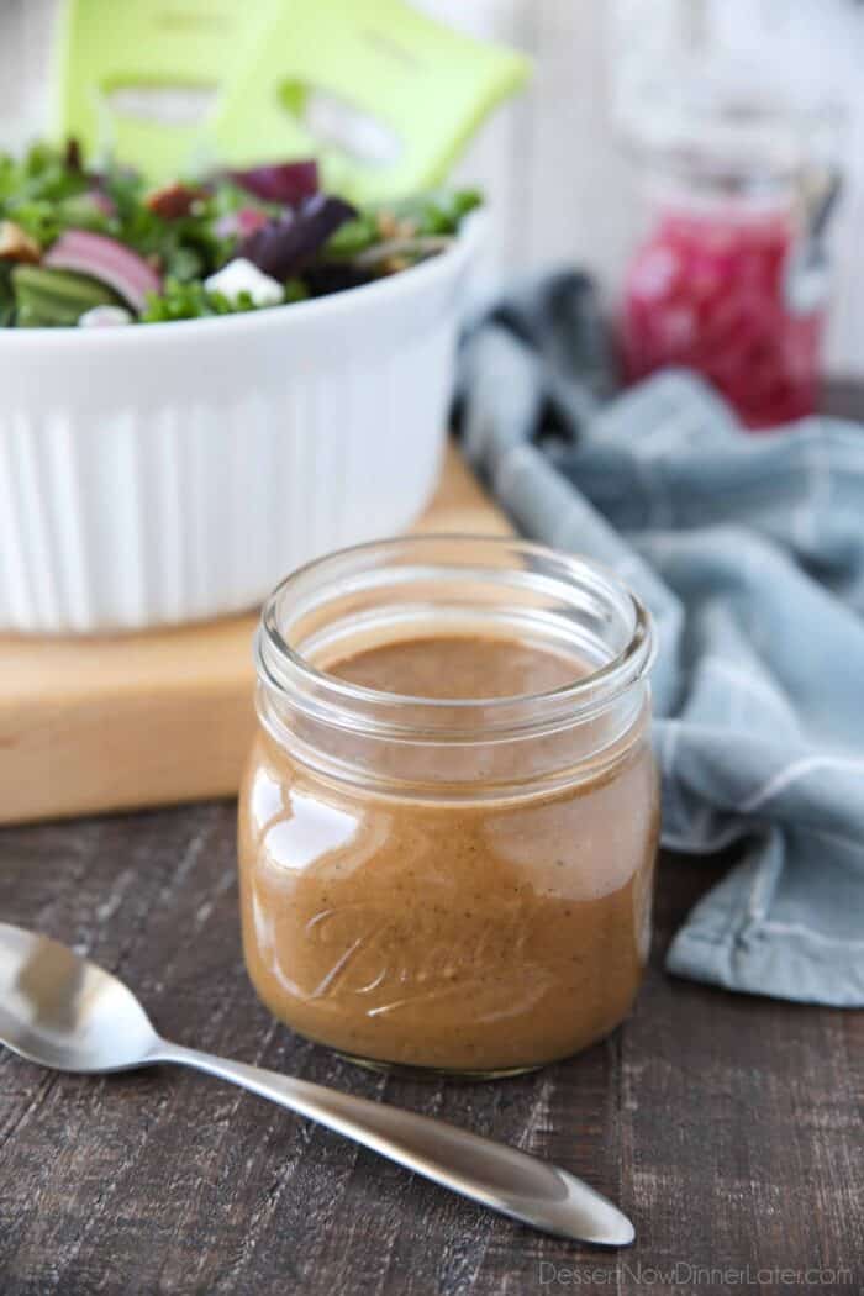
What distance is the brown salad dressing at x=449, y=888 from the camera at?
51.3 cm
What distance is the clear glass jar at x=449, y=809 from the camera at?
51.2 cm
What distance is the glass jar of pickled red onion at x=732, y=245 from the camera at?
86.0 cm
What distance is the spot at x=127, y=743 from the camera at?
64.2 cm
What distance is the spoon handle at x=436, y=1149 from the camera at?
50.5 cm
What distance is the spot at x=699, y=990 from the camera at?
57.4 cm
